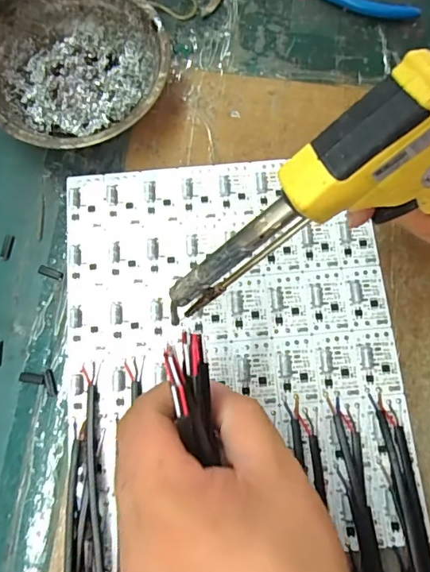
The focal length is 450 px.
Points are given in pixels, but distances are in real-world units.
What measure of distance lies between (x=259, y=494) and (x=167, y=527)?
37 mm

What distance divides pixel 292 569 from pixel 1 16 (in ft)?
1.150

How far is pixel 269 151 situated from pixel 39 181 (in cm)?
16.4

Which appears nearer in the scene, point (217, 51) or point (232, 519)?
point (232, 519)

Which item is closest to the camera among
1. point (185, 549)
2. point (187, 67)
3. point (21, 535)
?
point (185, 549)

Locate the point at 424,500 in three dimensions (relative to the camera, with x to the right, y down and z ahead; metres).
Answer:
(0.122, 0.123, 0.281)

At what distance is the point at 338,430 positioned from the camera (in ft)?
0.936

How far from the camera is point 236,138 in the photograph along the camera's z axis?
0.315 m

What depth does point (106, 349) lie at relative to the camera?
291 mm

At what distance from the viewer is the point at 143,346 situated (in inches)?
11.47

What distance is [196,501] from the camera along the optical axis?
17.0cm

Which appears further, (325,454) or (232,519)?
(325,454)

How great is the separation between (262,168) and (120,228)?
106 millimetres

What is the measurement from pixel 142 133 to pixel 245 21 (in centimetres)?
12.3

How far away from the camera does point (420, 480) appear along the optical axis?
0.282 m

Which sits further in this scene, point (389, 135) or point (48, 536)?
point (48, 536)

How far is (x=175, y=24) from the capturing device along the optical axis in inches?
12.99

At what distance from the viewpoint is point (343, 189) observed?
0.195m

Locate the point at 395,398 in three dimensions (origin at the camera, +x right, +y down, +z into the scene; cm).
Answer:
(11.0, 6.7, 28.8)

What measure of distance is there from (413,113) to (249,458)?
0.153 meters

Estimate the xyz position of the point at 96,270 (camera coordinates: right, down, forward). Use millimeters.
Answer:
(-78, -11, 298)

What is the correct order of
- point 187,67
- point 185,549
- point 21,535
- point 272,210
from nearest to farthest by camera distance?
point 185,549
point 272,210
point 21,535
point 187,67

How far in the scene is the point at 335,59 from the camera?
32.8cm
